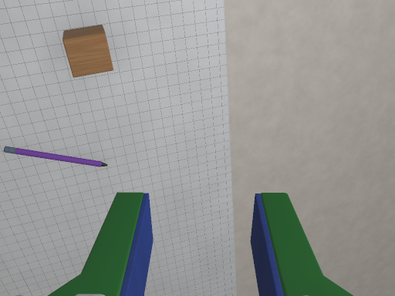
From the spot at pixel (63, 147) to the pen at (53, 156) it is 16 mm.
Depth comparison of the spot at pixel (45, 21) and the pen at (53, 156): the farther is the pen at (53, 156).
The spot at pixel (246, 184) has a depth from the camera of 1466 mm.
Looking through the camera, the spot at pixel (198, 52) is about 434 mm away.
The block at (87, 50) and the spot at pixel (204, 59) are 150 mm apart.
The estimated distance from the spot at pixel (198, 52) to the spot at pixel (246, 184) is 1086 mm.
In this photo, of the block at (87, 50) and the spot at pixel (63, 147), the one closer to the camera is the block at (87, 50).
